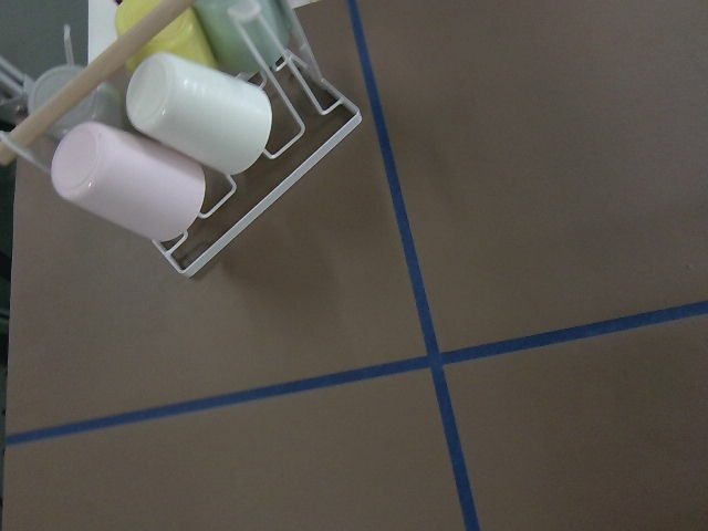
- Distance between point <656, 97> and point <489, 124> please
a) 0.140 meters b) 0.206 meters c) 0.095 meters
- a
- Distance between point <212, 509> and point <80, 508> please
a) 0.020 meters b) 0.066 meters c) 0.121 meters d) 0.036 meters
- c
- Distance between point <509, 247> and point <184, 259> please
a) 0.171 meters b) 0.293 meters
- b
- Please determine whether point <489, 124> is closer to the camera than point <156, 222>.
a) Yes b) No
- b
- i need the depth for point <509, 247>
a) 1.038 meters b) 0.666 meters c) 1.618 meters d) 0.427 meters
- d
- From where this photo was taken, how far away is point <212, 509>?
a) 0.134 meters b) 0.413 meters c) 0.725 meters d) 0.236 meters
- b
